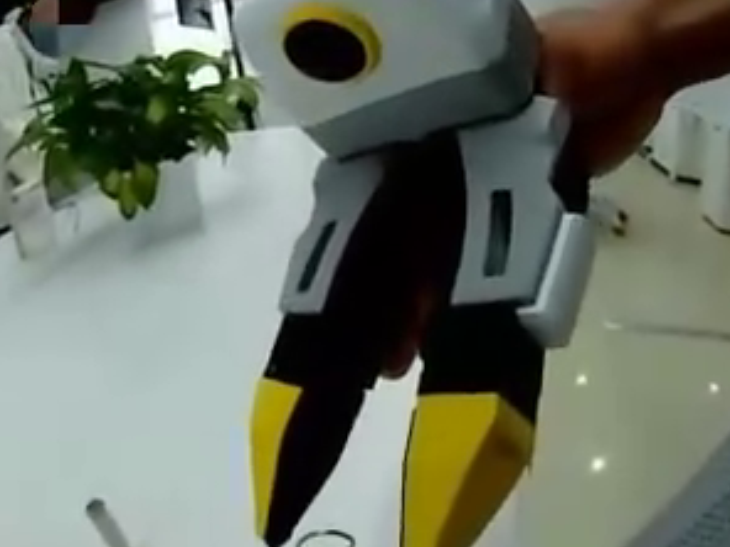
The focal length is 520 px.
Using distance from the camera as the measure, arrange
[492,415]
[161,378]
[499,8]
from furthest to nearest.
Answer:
1. [161,378]
2. [499,8]
3. [492,415]

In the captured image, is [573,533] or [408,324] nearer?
[408,324]

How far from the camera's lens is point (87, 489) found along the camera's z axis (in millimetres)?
312

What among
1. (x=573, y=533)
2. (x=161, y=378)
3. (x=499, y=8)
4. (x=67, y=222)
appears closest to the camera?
(x=499, y=8)

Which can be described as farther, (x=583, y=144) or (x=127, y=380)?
(x=127, y=380)

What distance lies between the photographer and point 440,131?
15.4cm

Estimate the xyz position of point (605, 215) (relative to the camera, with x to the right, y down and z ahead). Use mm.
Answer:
(1526, -446, 3116)

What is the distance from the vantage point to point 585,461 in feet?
4.509

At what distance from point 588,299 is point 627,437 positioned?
922 mm

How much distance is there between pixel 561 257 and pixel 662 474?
1.541 metres

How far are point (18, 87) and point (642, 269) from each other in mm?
2807

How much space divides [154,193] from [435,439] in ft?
2.467

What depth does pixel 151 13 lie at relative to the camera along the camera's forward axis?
16.879 ft

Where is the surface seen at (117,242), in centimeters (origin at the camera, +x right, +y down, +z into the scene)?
(-43.0, -7.3, 85.2)

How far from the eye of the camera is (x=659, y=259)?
2.634 metres

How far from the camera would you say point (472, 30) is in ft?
0.399

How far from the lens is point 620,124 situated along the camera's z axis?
0.182 metres

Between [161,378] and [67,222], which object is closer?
[161,378]

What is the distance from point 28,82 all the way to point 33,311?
103.9 centimetres

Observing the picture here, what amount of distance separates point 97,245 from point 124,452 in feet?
2.077

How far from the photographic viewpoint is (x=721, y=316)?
2.055 m

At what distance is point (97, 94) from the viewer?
67.8cm

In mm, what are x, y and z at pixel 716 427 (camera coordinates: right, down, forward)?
(1199, 430, 1423)
